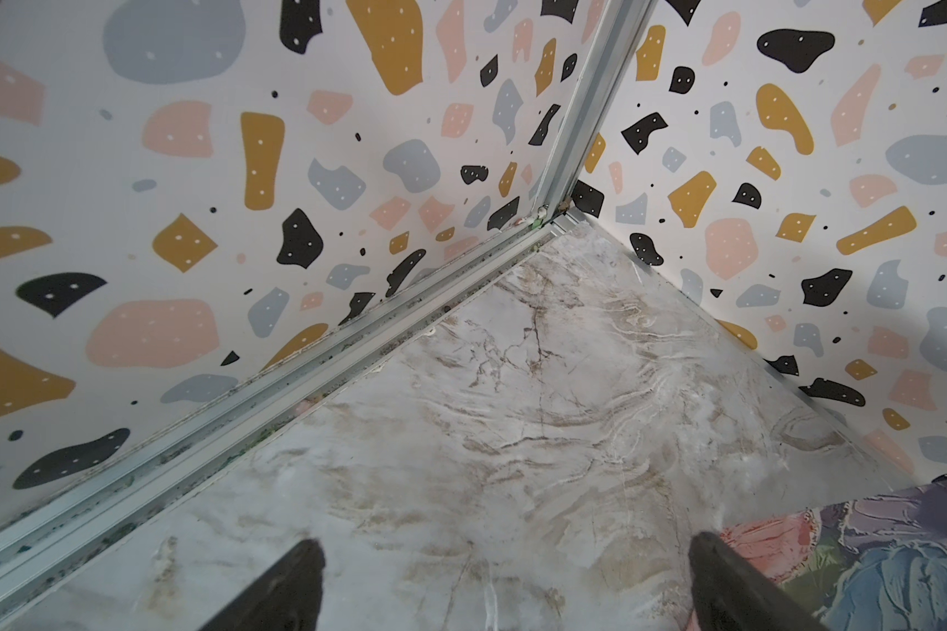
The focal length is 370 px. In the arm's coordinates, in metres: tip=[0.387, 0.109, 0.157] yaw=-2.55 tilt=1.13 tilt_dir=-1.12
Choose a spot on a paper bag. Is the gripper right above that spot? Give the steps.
Paper bag: at (910, 551)
Spot straight below the gripper: (427, 608)
Offset right in the picture ≈ 0.199 m
Offset up in the picture ≈ 0.012 m
Picture right, in the arm's axes = (cos(yaw), sin(yaw)) = (cos(-2.55), sin(-2.55)) = (-0.830, -0.558)
Picture up, in the arm's axes = (-sin(yaw), cos(yaw)) = (0.558, -0.830)
Move = offset right × picture right + offset up × picture up = 0.199 × (-0.830, -0.558) + 0.012 × (0.558, -0.830) = (-0.158, -0.121) m
Goal = tip + move = (0.387, 0.109) + (-0.158, -0.121) = (0.229, -0.012) m
Distance to move = √((-0.158)² + (-0.121)²) = 0.199 m
Lined up (within 0.02 m)? 0.199 ≥ 0.02, so no
